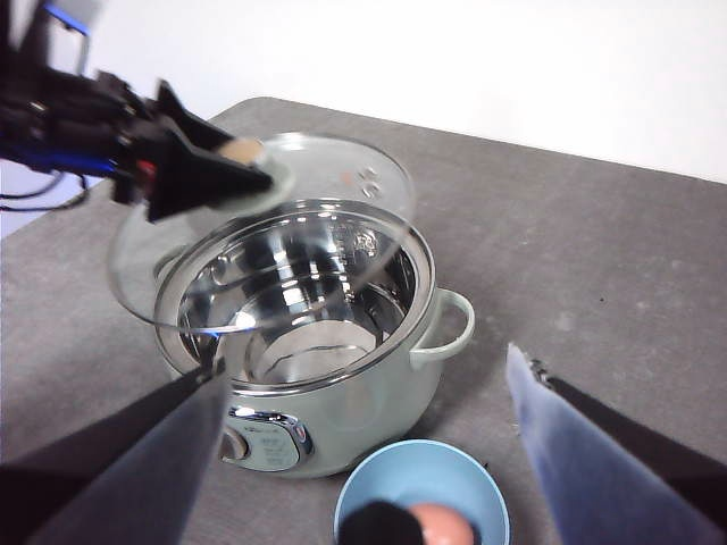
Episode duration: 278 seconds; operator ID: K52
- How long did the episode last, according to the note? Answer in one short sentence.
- The episode lasted 278 seconds.
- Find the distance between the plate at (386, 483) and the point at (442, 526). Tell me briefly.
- Estimated: 5.6 cm.
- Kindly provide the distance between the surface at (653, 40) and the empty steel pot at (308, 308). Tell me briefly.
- My estimate is 54.0 cm.
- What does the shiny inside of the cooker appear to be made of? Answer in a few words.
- Polished metal, likely stainless steel.
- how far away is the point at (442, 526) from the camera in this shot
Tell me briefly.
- It's roughly 36.8 cm from the lens.
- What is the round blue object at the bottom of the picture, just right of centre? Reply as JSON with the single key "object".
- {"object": "bowl"}
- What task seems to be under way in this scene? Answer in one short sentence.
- A robot gripper is moving the lid of a cooking pot.
